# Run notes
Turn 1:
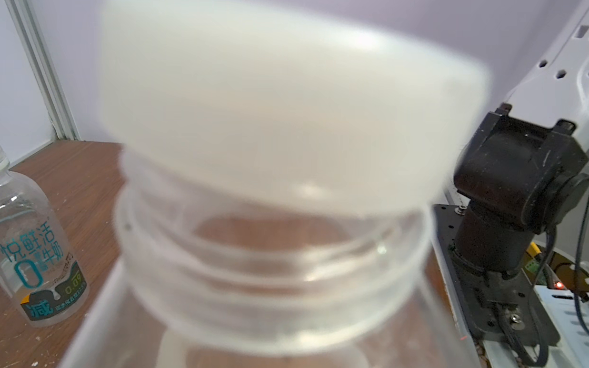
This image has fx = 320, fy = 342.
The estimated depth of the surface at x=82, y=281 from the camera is 11.6 in.
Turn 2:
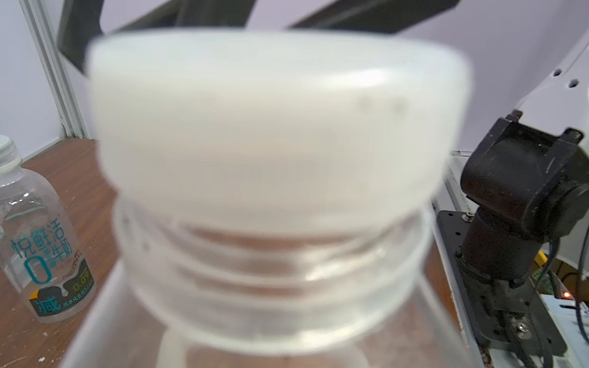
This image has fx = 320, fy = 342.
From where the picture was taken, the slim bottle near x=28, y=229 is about 9.2 in away.
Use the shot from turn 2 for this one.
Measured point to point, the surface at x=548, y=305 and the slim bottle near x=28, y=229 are 18.8 in apart.
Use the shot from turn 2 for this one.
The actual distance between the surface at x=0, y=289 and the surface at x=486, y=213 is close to 19.9 in.
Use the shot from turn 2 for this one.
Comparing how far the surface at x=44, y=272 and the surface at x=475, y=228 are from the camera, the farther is the surface at x=475, y=228.
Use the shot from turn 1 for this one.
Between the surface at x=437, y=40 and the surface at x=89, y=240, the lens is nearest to the surface at x=89, y=240.
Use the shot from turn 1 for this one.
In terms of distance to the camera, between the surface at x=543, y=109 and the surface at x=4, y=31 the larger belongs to the surface at x=4, y=31.
